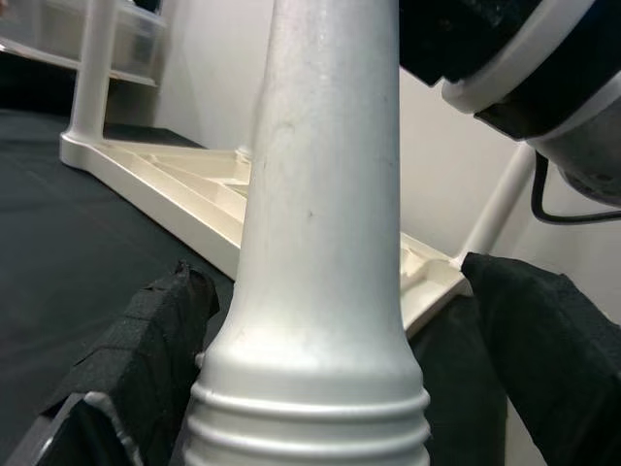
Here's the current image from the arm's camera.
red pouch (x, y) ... not in view
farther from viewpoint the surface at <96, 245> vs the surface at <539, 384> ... the surface at <96, 245>
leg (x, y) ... <321, 243>
